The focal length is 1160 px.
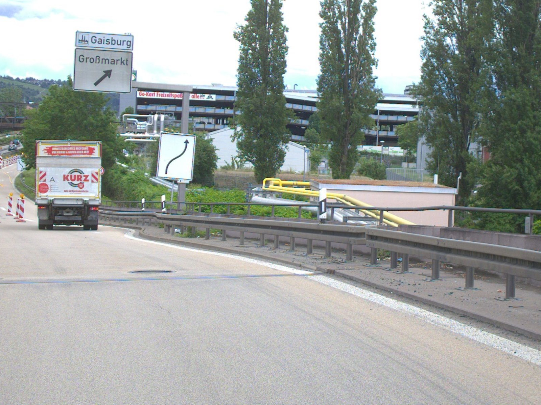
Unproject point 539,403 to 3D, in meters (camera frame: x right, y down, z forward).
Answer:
(1.82, 1.35, 7.87)

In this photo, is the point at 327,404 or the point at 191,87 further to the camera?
the point at 191,87

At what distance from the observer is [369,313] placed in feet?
43.3

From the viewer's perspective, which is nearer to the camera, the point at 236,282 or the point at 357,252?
the point at 236,282

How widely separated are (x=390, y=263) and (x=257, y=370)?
10884 millimetres

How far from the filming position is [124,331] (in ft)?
38.8

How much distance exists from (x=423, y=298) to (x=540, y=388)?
241 inches

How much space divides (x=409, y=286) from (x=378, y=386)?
724 cm

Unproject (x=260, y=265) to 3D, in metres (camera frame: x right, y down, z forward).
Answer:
(-0.18, 1.14, 21.01)

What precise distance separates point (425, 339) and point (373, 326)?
114 cm

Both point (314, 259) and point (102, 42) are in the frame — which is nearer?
point (314, 259)

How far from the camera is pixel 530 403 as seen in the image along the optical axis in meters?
7.87

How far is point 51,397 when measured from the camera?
26.9 ft

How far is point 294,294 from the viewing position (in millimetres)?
15502

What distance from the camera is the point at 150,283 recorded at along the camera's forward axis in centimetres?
1722

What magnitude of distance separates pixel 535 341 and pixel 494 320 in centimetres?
130

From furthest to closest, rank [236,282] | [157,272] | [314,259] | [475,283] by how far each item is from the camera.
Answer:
[314,259]
[157,272]
[236,282]
[475,283]

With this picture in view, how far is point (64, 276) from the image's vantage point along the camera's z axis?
61.3ft

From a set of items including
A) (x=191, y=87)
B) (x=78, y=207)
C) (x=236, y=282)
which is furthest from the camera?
(x=191, y=87)

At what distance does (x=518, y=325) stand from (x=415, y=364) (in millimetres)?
2453

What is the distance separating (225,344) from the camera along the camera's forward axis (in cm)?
1087

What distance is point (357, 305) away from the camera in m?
14.1

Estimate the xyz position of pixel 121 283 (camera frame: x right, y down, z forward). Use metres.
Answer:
(-2.21, 1.20, 17.18)
